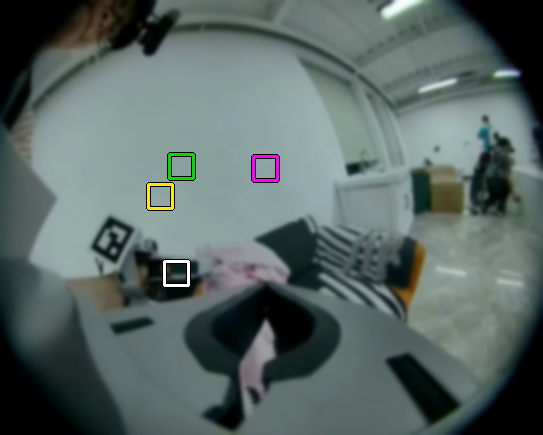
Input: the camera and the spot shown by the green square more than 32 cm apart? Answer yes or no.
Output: Yes
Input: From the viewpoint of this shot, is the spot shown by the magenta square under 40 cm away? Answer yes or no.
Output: No
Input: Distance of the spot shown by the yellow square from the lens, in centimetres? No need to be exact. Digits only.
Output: 52
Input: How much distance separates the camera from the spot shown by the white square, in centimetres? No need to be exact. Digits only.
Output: 15
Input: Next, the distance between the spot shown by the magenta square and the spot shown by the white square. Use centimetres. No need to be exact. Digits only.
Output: 70
